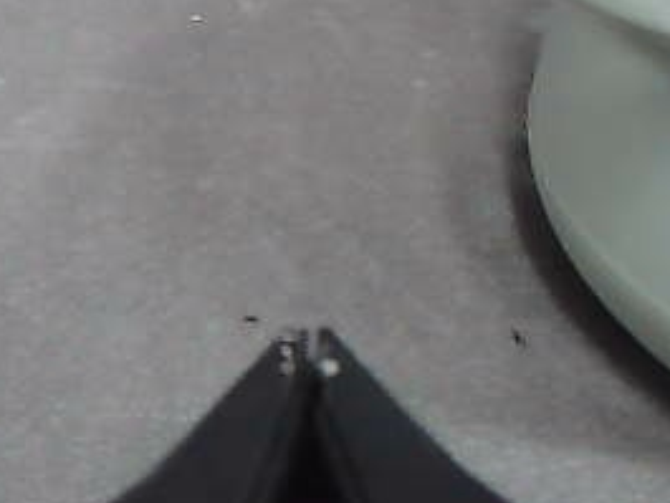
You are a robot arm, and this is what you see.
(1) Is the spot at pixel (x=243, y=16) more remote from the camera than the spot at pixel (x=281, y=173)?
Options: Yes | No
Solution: Yes
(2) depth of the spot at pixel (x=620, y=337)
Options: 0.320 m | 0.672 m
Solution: 0.320 m
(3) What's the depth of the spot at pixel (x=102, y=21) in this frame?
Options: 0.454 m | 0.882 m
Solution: 0.454 m
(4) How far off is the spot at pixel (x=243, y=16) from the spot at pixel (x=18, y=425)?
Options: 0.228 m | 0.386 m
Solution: 0.228 m
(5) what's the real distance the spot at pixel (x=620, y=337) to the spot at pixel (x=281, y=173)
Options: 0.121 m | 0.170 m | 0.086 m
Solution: 0.121 m
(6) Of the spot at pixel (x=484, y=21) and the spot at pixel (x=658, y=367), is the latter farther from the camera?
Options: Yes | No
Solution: No
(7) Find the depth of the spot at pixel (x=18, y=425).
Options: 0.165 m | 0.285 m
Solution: 0.285 m
